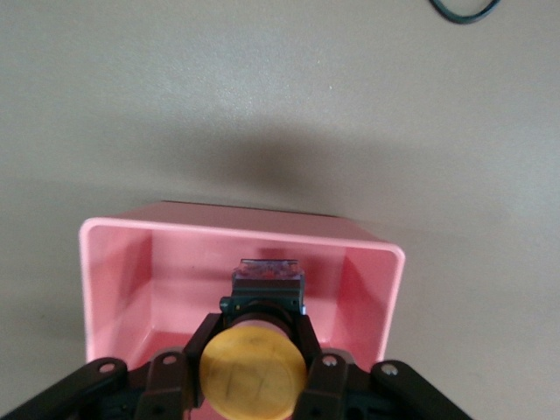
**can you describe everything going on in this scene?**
a black gripper reaches in from the bottom of the view, with a round yellow object between its arms, over an open pink bin. the bin is on a plain grey surface. part of a dark, curved, cable-like thing shows at the top right.

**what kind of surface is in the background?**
a plain, smooth grey surface

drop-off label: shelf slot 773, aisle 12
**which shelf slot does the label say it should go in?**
it should go in shelf slot 773.

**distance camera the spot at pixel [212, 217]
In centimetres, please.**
17.5

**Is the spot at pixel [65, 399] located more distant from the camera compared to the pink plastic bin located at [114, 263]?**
no

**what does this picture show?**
it shows a black gripper with a round yellow object at an open pink bin on a grey surface.

